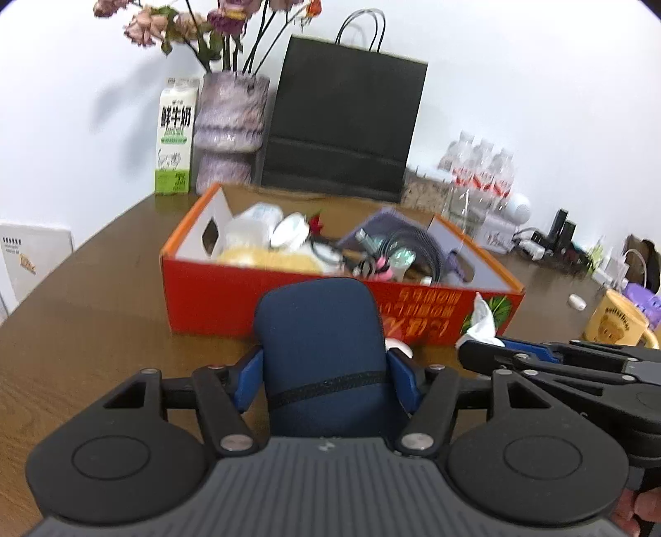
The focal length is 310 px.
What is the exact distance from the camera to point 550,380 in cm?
9.8

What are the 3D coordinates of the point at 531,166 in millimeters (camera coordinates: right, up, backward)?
(538, 293, -653)

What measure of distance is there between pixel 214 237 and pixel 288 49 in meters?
0.374

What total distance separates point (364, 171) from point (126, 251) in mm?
415

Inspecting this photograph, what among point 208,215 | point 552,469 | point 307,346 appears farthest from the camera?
point 208,215

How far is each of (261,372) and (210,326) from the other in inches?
4.53

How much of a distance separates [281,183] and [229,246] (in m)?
0.284

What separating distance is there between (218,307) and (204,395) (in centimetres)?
15.0

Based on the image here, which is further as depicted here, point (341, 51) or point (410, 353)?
point (341, 51)

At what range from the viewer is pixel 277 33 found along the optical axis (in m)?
0.480

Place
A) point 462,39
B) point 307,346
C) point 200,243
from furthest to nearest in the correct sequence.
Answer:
point 462,39, point 200,243, point 307,346

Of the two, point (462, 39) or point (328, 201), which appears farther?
point (462, 39)

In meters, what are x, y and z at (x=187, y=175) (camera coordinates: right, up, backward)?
(-0.276, 0.199, -0.538)

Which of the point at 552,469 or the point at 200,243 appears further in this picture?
the point at 200,243

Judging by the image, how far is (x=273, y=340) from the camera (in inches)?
5.69

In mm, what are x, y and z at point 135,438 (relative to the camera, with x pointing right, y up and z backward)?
(-44, -37, -53)

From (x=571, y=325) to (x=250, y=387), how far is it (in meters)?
0.498

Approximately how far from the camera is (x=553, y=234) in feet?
2.434

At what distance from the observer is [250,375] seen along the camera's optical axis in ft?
0.394

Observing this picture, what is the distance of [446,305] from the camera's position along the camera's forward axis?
9.90 inches

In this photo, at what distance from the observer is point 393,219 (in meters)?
0.328

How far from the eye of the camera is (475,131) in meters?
0.611

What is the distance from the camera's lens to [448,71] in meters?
0.539
